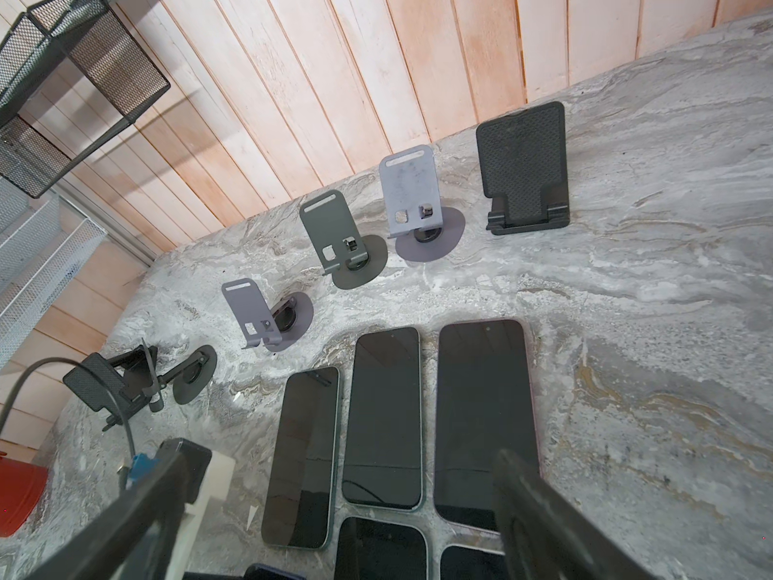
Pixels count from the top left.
**Where's the phone at (x=380, y=480) relative to you, gripper frame, all three ways? A rough figure will do.**
3 cm to the right, 17 cm down, 11 cm forward

